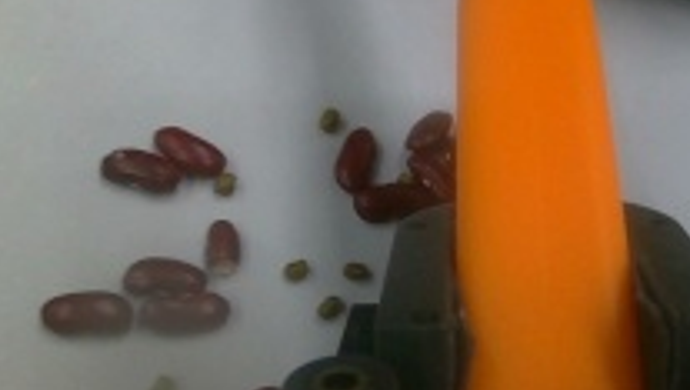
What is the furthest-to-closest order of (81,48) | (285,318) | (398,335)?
(81,48)
(285,318)
(398,335)

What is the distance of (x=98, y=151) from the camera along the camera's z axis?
16.5cm

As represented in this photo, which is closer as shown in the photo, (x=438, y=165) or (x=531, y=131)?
(x=531, y=131)

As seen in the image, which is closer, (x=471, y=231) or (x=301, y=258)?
(x=471, y=231)

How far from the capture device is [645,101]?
0.622 ft

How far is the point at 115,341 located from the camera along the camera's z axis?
0.473 ft

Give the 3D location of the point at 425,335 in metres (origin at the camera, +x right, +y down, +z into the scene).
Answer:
(0.008, 0.014, 0.074)

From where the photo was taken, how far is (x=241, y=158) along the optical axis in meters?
0.167

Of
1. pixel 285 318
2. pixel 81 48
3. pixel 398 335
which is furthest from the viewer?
pixel 81 48

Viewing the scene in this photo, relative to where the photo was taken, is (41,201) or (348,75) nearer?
(41,201)

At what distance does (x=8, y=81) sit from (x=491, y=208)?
12.6 centimetres

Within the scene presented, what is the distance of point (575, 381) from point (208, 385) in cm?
8.5

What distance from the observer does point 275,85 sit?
0.584 feet

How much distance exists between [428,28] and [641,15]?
0.067m

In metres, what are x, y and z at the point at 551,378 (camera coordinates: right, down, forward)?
(0.022, 0.020, 0.076)

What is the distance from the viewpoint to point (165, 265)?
0.490ft

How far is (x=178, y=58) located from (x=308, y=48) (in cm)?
3.1

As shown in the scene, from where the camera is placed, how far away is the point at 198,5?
0.188m

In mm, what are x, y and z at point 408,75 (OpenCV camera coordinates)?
(17, -30, 184)

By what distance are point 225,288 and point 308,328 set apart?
19 mm

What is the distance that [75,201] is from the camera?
158 millimetres

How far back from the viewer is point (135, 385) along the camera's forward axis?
14.1 cm
